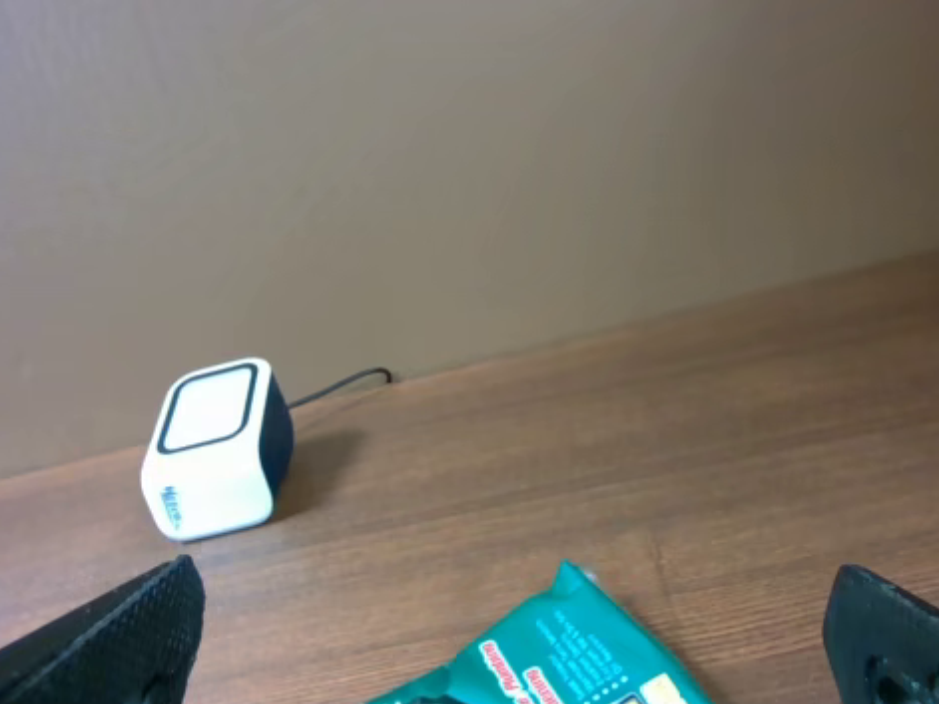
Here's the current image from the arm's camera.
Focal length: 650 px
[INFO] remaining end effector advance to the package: 12.0 centimetres
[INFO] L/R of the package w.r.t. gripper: right
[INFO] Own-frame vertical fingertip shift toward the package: down
